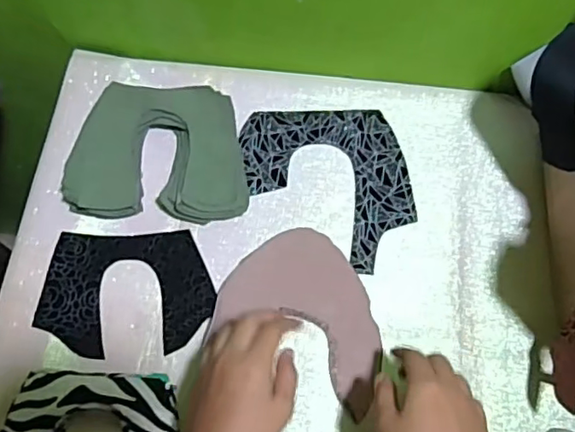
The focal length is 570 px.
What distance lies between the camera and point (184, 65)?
0.625 meters

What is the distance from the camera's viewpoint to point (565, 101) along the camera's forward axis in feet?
1.501

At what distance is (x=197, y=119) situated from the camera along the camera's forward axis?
1.886 feet

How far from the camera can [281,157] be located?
59.1cm

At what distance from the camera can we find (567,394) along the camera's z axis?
0.452 meters

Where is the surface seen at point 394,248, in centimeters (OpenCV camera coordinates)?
(10.4, 3.2, 55.5)

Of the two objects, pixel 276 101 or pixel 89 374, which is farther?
pixel 276 101

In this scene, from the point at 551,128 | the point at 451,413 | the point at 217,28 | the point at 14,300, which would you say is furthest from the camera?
the point at 217,28

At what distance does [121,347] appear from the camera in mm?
522

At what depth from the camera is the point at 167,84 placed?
0.589m

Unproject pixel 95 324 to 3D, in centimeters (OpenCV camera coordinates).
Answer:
(-17.7, 10.0, 52.9)

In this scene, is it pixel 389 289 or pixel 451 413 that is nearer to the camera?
pixel 451 413

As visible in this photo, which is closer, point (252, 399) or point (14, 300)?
point (252, 399)

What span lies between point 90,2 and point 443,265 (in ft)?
1.424

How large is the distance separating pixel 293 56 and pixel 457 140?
7.59 inches

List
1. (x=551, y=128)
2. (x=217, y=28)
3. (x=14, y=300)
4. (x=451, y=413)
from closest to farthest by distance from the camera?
(x=451, y=413) → (x=551, y=128) → (x=14, y=300) → (x=217, y=28)

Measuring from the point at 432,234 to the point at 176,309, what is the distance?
0.257 meters

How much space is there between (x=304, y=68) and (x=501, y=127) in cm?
21.8

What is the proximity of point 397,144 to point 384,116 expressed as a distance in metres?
0.034

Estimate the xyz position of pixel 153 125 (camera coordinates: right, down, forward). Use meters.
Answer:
(-0.137, -0.092, 0.583)

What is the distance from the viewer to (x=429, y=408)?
391 mm

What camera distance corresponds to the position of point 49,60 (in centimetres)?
72.1

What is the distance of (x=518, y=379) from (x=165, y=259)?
1.122ft
